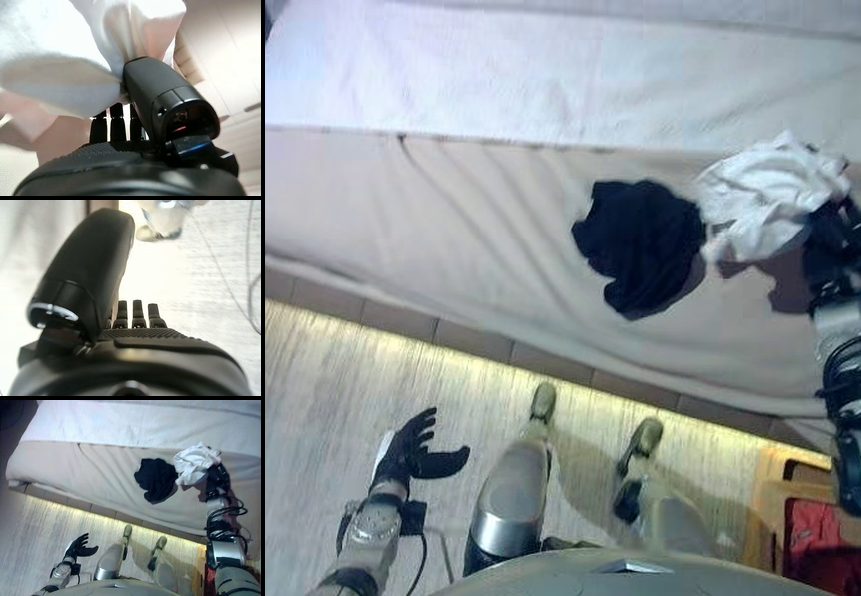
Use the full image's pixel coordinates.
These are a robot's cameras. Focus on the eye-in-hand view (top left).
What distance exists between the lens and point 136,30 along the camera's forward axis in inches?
3.52

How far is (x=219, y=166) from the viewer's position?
0.161 feet

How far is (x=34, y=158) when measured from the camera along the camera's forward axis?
22.7 centimetres

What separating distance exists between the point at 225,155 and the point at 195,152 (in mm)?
14

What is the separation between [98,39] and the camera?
8.8 centimetres

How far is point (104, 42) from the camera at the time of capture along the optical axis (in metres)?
0.088

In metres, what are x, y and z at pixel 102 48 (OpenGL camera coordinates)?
(-0.018, 0.034, -0.088)

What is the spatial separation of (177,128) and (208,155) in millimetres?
15

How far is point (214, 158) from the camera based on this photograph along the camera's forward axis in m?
0.049

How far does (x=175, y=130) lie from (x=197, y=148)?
0.010 meters

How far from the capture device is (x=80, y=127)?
32.7 centimetres

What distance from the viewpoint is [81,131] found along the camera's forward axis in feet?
1.067

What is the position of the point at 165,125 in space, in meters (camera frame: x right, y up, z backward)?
(0.015, -0.012, -0.052)

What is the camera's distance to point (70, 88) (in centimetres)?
8.7

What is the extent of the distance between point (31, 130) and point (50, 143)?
45 mm

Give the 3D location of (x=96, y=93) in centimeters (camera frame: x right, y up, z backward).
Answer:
(-2.4, 0.2, -9.3)
